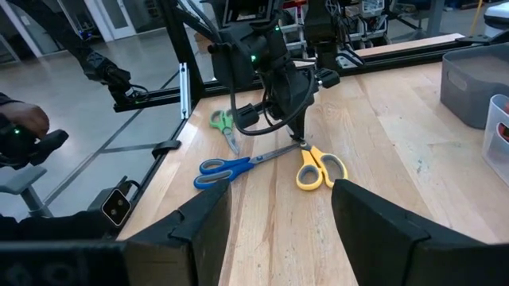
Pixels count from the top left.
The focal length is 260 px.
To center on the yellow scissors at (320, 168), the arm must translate right.
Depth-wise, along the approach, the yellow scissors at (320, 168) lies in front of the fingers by 25.5 centimeters.
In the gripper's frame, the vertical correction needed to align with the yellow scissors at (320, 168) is 11.4 centimeters down.
